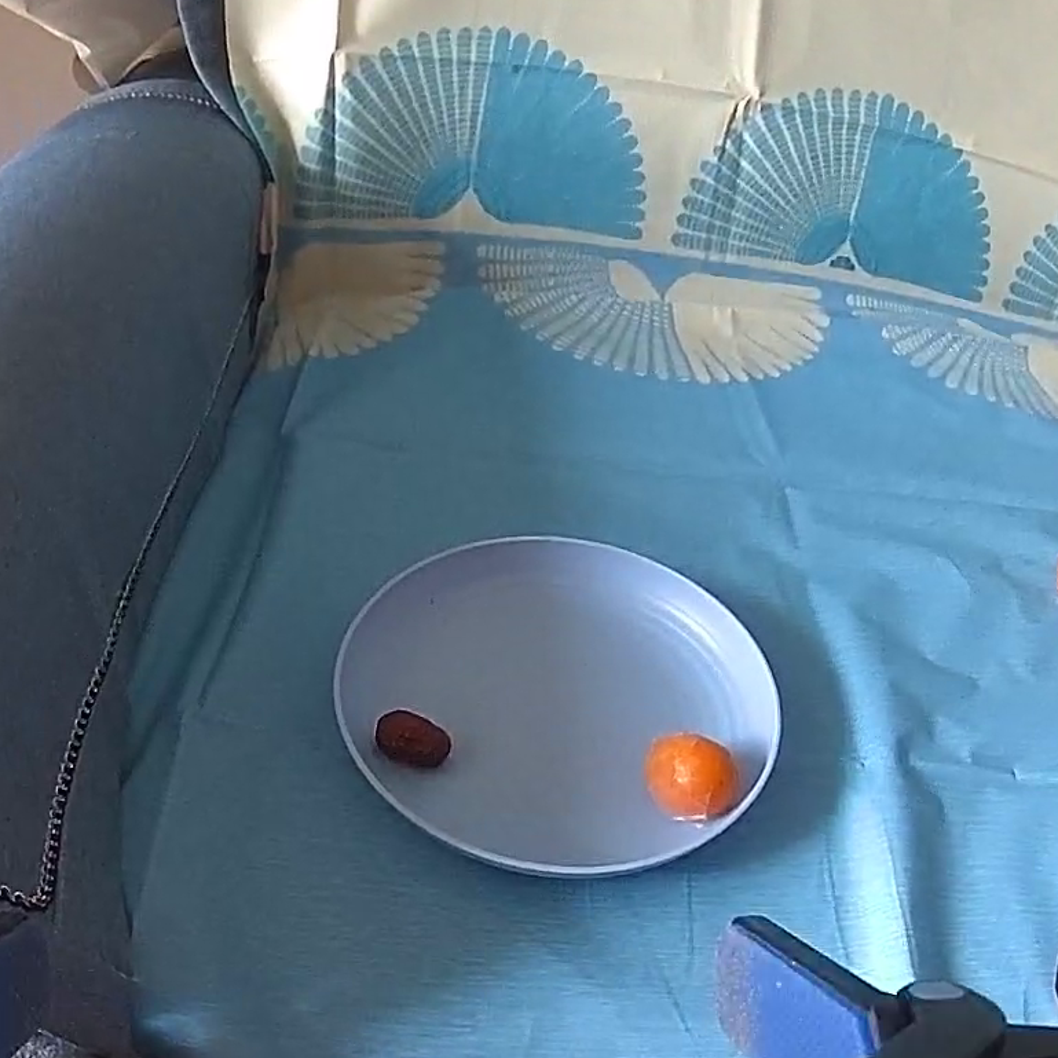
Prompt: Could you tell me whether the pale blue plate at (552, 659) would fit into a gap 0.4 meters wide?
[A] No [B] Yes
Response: [B]

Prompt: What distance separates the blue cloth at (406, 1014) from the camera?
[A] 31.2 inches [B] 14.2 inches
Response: [B]

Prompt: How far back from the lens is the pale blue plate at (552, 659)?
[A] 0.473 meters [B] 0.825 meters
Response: [A]

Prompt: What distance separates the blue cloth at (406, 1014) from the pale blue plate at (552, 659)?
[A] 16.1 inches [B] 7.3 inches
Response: [B]

